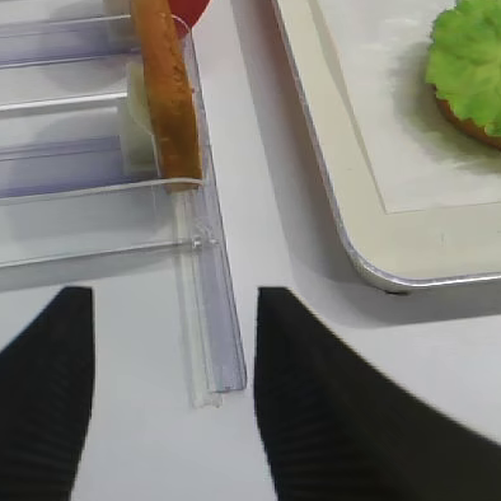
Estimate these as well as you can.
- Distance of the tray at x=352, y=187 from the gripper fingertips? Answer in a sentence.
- The tray at x=352, y=187 is located 23.3 centimetres from the end effector's fingertips.
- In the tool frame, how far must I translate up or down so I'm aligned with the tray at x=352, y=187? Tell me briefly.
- Move the gripper 5.1 centimetres down.
